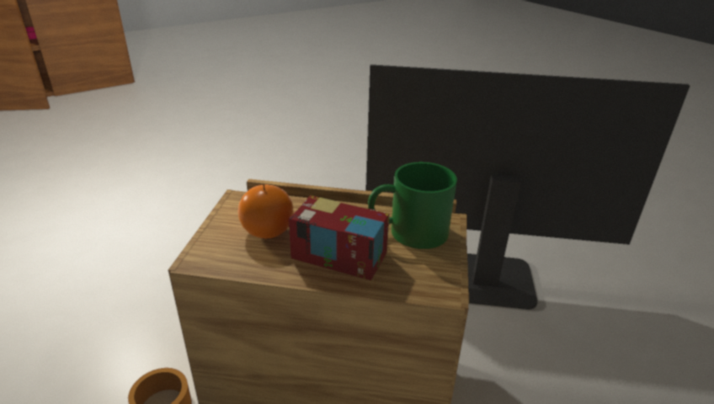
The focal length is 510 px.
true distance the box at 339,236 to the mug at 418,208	118 mm.
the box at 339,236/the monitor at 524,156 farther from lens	The monitor.
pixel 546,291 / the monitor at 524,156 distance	341 mm.
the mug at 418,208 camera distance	691 mm.
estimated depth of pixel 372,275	667 mm.
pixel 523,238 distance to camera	1324 mm.
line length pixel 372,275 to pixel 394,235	97 mm.
